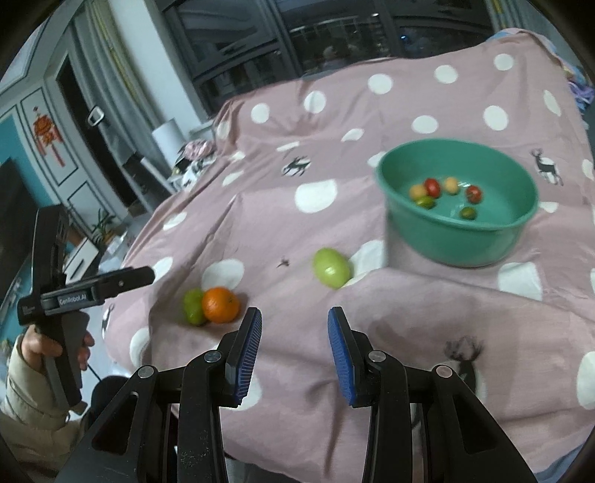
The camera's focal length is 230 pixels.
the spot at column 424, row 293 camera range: 160mm
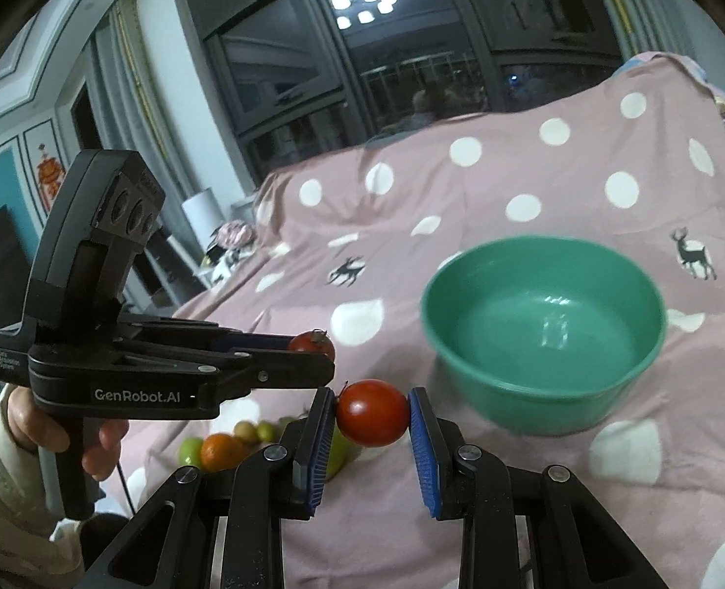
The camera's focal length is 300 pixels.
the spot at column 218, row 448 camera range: 225mm
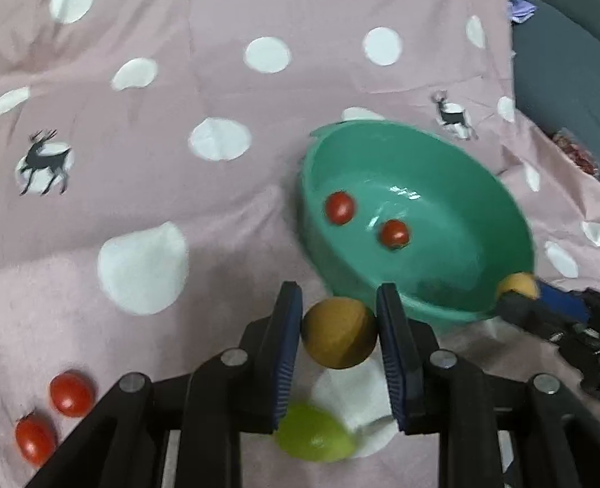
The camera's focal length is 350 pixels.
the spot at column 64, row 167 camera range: 281mm
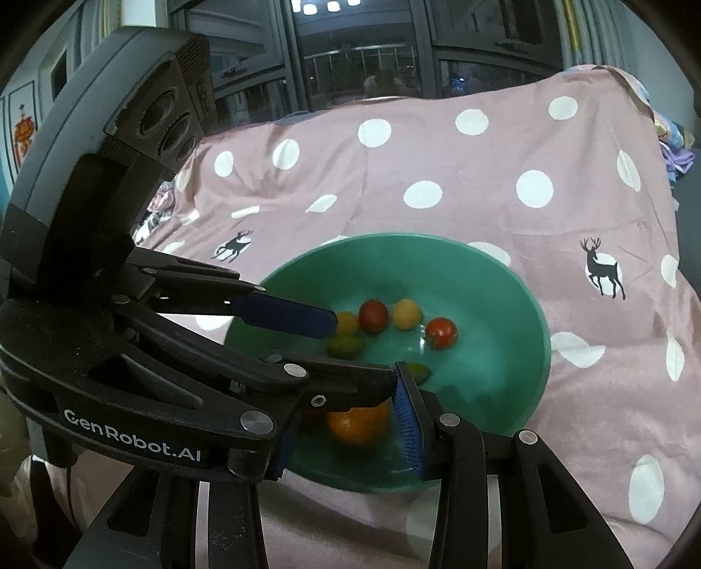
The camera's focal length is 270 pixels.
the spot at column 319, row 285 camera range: 245mm
